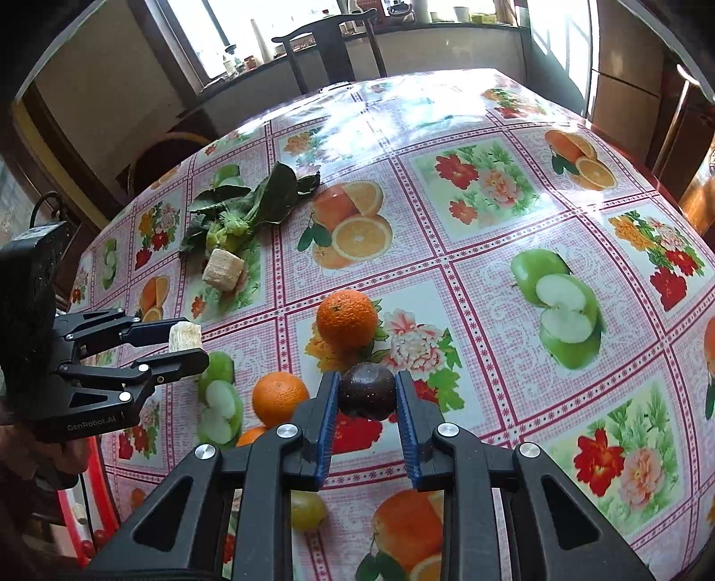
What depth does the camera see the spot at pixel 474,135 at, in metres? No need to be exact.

0.22m

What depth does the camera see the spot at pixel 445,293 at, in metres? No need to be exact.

0.18m

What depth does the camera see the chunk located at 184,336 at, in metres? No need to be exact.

0.17m

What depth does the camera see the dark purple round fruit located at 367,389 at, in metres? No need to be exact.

0.11m

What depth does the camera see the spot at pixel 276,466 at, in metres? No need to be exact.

0.06m

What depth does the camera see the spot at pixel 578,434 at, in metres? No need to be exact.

0.11m

